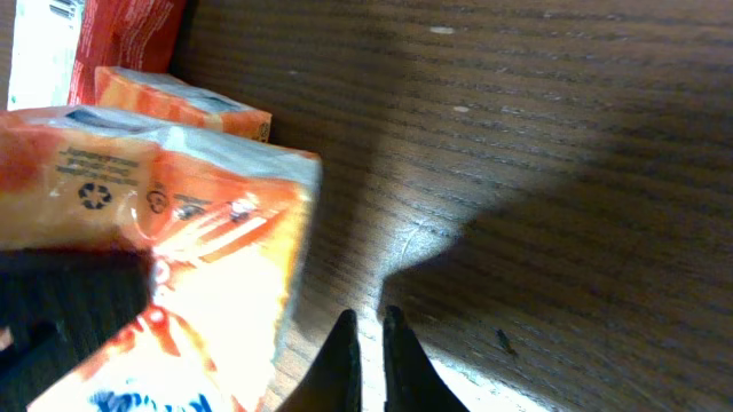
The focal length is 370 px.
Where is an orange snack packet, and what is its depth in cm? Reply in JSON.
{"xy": [154, 95], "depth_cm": 10.1}
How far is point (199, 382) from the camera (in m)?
0.079
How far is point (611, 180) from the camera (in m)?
0.070
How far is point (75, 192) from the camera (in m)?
0.064
